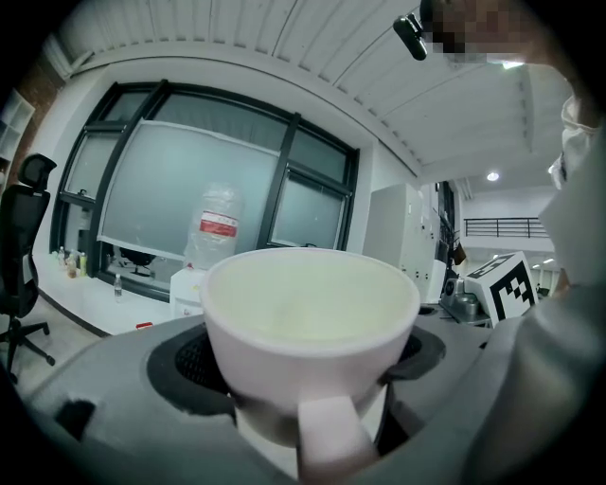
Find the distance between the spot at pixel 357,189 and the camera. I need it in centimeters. The depth is 154.6 cm.
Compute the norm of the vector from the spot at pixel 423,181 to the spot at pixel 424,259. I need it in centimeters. Around 149.5 cm.
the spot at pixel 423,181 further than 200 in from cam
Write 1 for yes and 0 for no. 0
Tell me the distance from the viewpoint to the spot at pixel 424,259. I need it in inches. I'd estimate 44.8 in.
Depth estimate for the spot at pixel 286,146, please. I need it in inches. Close to 47.9 in.
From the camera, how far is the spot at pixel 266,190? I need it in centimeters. I'd estimate 123.4 cm.
